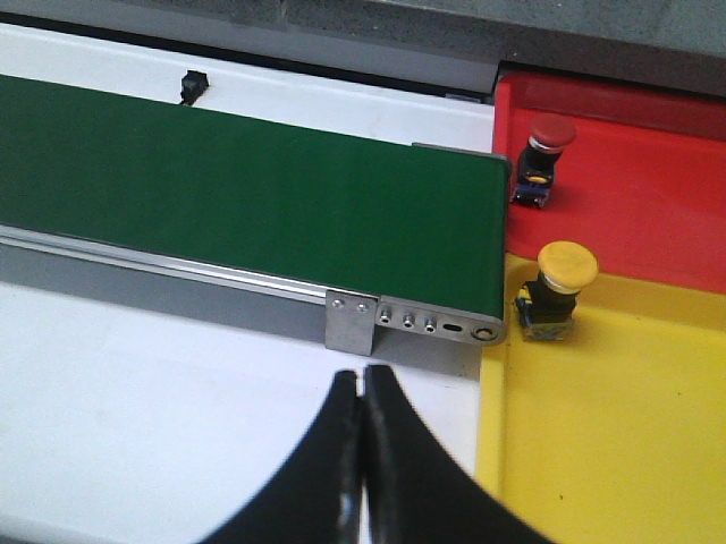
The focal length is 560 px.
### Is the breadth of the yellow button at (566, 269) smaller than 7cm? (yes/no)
yes

